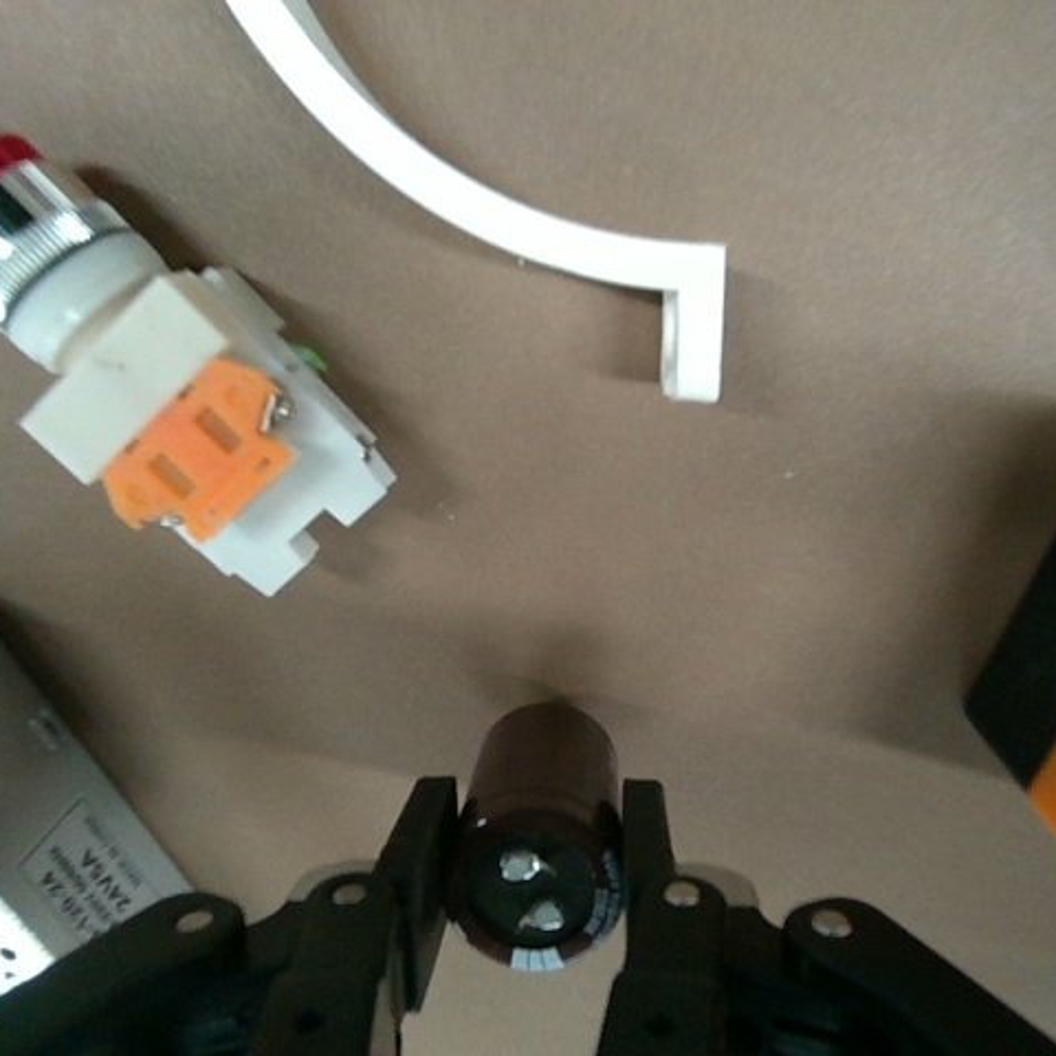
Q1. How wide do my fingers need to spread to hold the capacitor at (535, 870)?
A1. Around 1.0 in

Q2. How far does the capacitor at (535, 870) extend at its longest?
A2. Around 2.1 in

